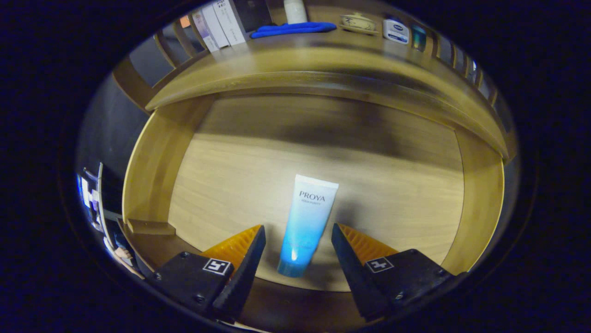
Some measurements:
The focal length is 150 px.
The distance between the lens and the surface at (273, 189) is 7 inches.
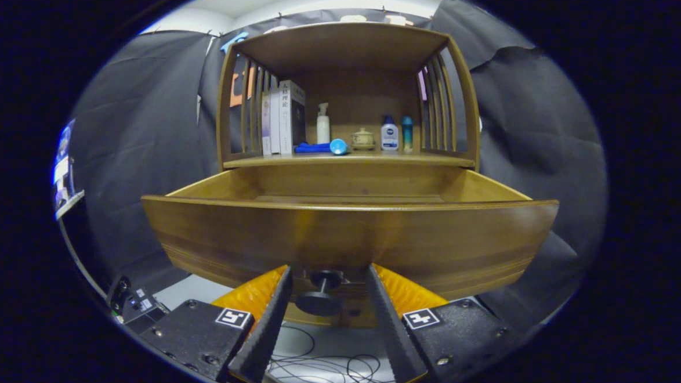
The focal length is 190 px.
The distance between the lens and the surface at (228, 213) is 5 inches.
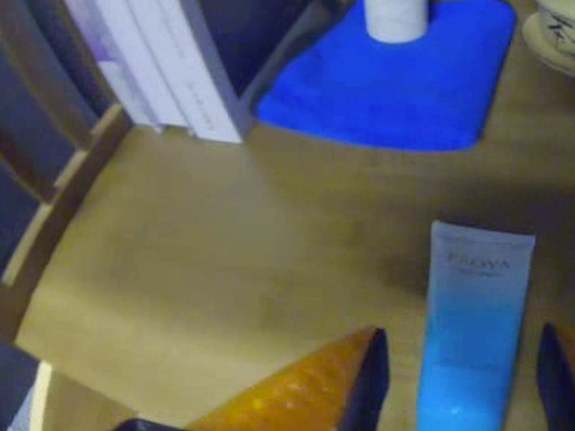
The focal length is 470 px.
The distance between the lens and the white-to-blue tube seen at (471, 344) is 6 inches.
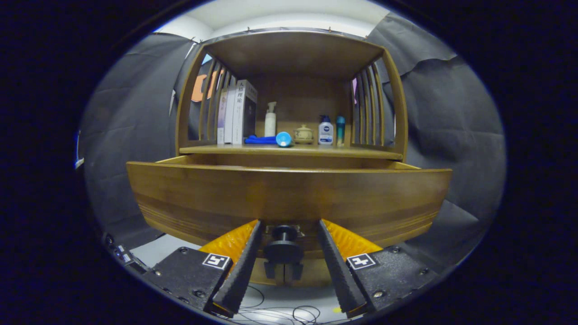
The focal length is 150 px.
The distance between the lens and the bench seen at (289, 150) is 11 inches.
